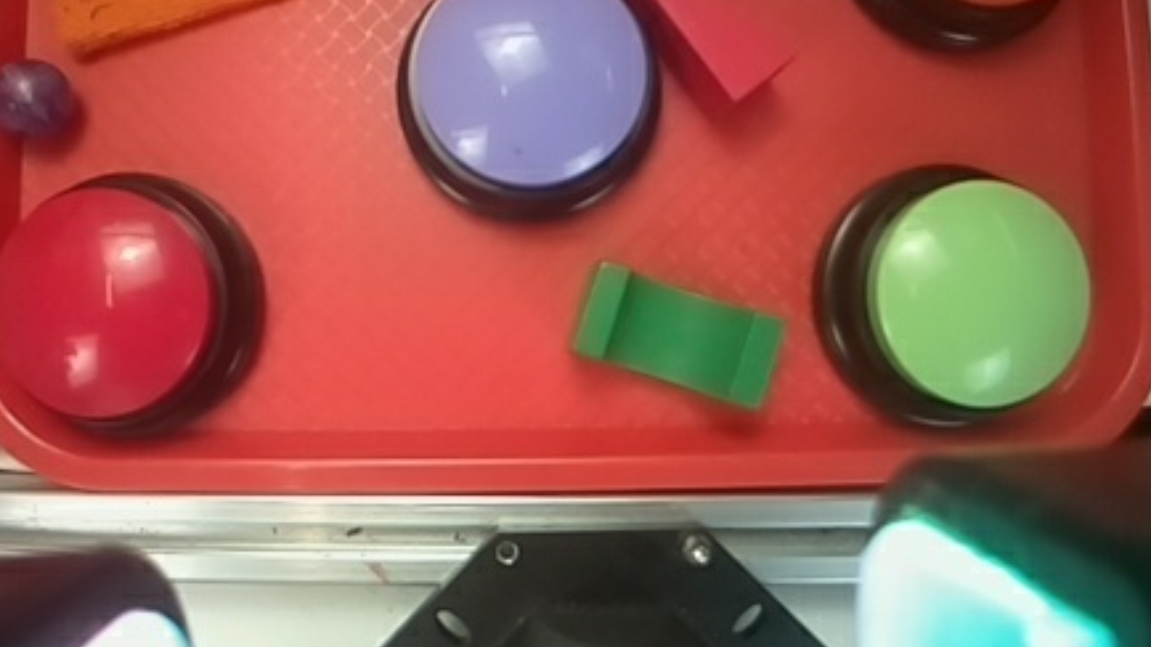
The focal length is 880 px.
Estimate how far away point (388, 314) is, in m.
0.290
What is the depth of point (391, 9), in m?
0.296
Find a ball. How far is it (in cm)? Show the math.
Position in the image: (35, 102)
Edge pixels: (23, 140), (47, 61)
Size in pixels = sqrt((47 - 23)**2 + (140 - 61)**2) = 83 px
Physical size ~ 2.7 cm
Distance = focal length * physical size / size in pixels = 880 * 2.7 / 83 = 28.6 cm
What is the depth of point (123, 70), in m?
0.295
